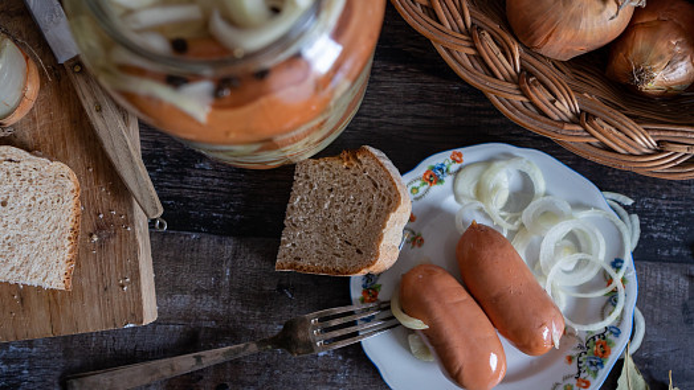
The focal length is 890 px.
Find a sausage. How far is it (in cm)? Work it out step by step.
Position in the image: (507, 291)
Edge pixels: (465, 232), (550, 348)
Apparent size = sqrt((550 - 465)**2 + (348 - 232)**2) = 144 px
Real size ~ 9.3 cm
Depth = focal length * real size / apparent size = 890 * 9.3 / 144 = 57.5 cm
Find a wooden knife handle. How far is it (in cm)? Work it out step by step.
Position in the image: (115, 136)
Edge pixels: (73, 58), (158, 217)
Apparent size = sqrt((158 - 73)**2 + (217 - 58)**2) = 180 px
Real size ~ 11.7 cm
Depth = focal length * real size / apparent size = 890 * 11.7 / 180 = 57.9 cm
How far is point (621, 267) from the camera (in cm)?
60.9
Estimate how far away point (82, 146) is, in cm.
59.4
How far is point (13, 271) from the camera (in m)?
0.593
